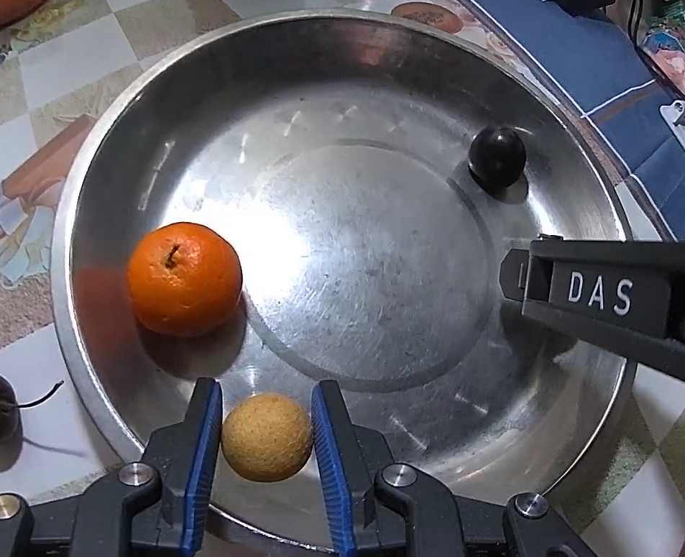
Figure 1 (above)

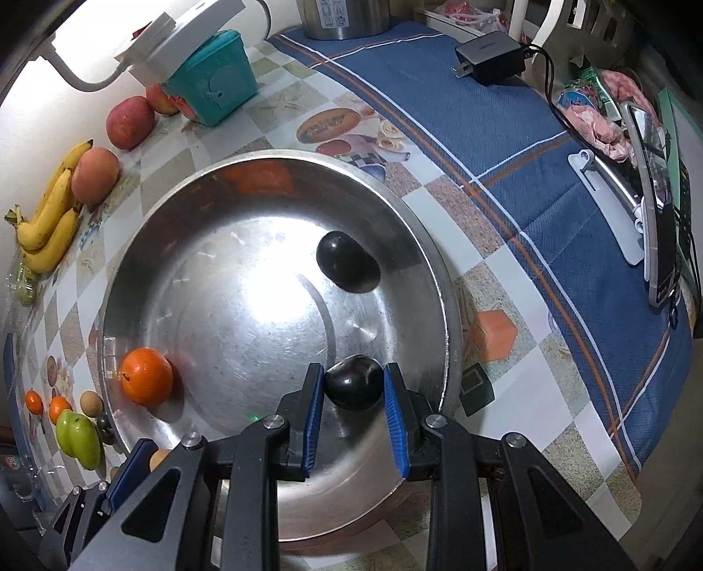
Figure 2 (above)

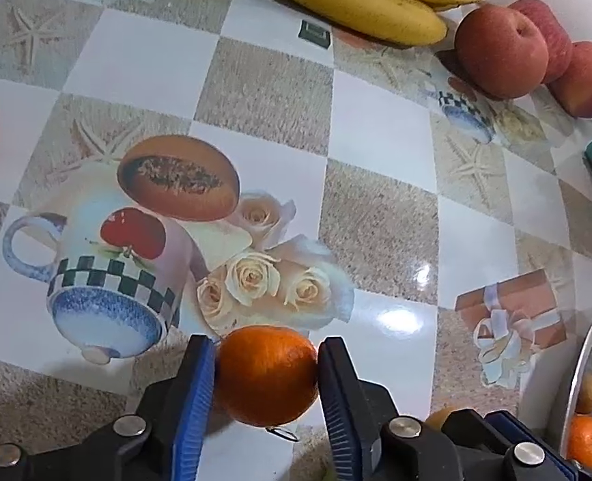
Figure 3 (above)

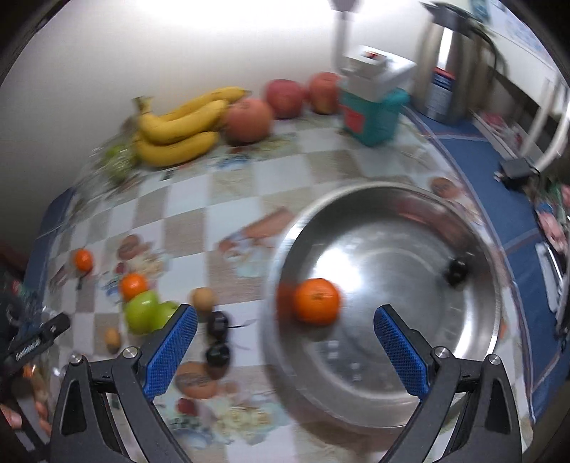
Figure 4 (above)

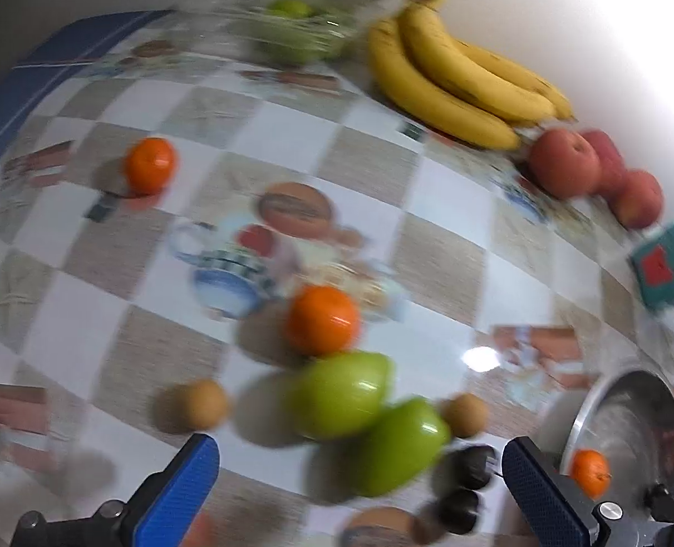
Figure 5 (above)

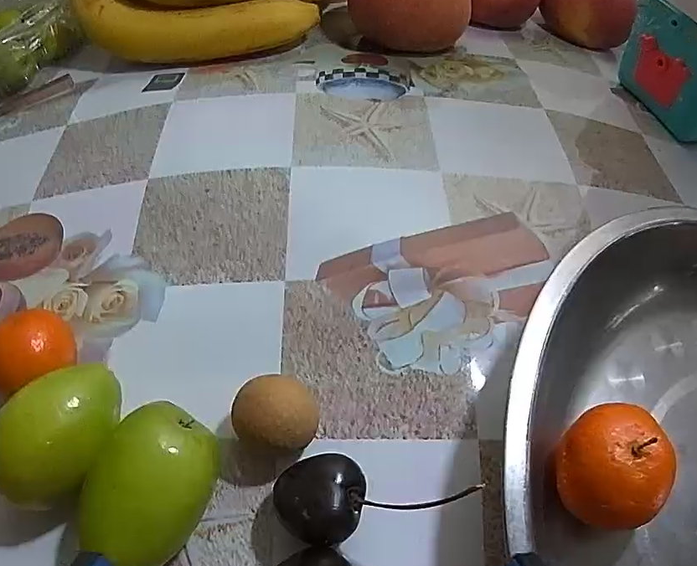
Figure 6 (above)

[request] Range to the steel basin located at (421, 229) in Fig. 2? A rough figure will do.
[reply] 12 centimeters
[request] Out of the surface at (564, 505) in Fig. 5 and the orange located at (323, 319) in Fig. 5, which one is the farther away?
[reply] the orange located at (323, 319) in Fig. 5
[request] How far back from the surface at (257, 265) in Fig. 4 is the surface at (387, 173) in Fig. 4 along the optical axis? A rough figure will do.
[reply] 3 centimeters
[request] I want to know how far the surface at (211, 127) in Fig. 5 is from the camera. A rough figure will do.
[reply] 23 centimeters
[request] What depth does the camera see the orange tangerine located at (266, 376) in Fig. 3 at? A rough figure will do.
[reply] 12 centimeters
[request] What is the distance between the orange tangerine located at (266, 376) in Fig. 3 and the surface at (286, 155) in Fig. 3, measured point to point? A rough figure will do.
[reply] 11 centimeters
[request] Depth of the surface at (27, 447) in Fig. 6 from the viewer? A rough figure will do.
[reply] 12 centimeters
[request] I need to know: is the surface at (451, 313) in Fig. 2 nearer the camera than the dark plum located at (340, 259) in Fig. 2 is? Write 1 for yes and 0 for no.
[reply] 1
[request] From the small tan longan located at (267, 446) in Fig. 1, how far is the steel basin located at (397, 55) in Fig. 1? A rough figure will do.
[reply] 19 centimeters
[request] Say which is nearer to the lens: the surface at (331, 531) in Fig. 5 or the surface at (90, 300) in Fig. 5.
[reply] the surface at (331, 531) in Fig. 5
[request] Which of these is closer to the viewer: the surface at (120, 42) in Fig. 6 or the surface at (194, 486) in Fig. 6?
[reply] the surface at (194, 486) in Fig. 6
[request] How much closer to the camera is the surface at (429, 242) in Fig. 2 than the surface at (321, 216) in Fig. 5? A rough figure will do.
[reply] 10 centimeters
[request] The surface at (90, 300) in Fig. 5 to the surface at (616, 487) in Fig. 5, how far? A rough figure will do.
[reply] 41 centimeters
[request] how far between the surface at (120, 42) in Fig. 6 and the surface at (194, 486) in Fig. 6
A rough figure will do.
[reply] 28 centimeters
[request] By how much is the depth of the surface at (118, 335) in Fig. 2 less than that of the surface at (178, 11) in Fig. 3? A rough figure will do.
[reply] 6 centimeters
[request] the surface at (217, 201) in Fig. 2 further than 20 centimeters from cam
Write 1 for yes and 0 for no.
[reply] 0
